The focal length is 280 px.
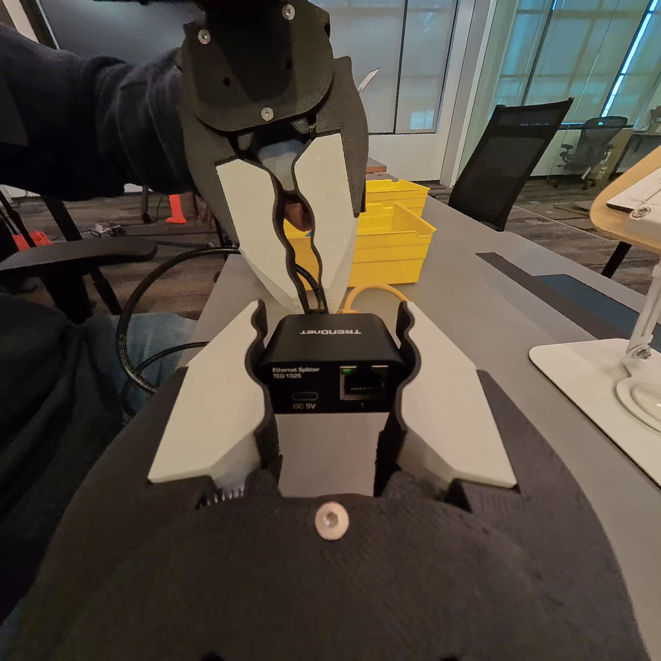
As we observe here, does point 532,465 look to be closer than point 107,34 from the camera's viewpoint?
Yes

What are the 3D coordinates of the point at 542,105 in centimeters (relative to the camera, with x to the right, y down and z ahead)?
(79.6, -84.8, 104.4)

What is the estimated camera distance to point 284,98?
0.435 ft

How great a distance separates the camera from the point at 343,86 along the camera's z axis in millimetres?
135

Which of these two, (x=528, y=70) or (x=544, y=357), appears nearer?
(x=544, y=357)

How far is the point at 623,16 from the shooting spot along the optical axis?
386.0cm

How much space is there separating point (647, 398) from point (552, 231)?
3.38 meters

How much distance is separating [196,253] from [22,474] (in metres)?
0.24

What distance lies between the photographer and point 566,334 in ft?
1.30

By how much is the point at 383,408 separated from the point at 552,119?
4.610 ft

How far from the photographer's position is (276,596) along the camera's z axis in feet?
0.14

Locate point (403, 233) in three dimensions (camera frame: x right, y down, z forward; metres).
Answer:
(0.120, -0.159, 0.456)

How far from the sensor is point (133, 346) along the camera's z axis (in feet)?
1.29

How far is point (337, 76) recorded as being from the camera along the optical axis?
0.13 meters

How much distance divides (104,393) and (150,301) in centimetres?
187.7

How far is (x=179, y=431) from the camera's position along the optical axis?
0.07 m

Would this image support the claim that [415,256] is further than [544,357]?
Yes

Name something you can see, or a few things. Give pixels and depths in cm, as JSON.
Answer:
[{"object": "black switch", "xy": [332, 343], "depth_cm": 10.4}, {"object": "office chair", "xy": [501, 160], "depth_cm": 118.9}]
